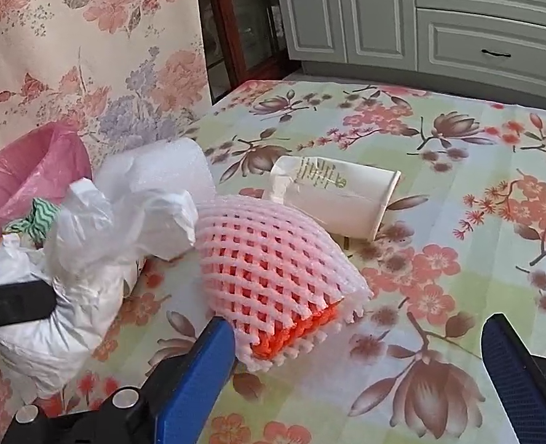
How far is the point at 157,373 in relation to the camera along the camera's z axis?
0.091m

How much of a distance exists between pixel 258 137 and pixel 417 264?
234 mm

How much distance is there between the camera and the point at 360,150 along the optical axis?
0.339 m

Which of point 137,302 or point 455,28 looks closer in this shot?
point 137,302

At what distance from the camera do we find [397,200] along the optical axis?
0.280m

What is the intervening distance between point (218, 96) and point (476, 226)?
6.728 ft

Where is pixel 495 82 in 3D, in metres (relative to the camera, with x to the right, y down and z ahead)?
(0.936, -0.621, 1.356)

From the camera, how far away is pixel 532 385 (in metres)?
0.067

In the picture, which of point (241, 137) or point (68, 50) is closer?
point (241, 137)

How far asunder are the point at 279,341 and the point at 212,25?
6.990ft

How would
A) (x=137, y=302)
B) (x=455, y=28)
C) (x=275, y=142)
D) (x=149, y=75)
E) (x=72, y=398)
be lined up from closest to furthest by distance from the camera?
(x=72, y=398), (x=137, y=302), (x=275, y=142), (x=149, y=75), (x=455, y=28)

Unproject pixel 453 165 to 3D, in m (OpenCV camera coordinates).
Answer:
(0.151, -0.049, 0.293)

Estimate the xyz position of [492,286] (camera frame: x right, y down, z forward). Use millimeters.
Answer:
(134, 41, 204)

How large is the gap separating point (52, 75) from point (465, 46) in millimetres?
1535

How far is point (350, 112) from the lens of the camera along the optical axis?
1.294 ft

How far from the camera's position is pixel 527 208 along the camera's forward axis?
9.37 inches

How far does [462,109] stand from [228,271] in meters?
0.305

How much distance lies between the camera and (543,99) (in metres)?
1.249

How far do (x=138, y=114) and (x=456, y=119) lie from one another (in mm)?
550

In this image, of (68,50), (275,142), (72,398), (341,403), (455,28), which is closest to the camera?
(341,403)

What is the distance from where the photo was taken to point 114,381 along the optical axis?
0.230m

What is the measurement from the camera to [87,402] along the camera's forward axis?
0.733 feet

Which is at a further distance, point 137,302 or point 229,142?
point 229,142
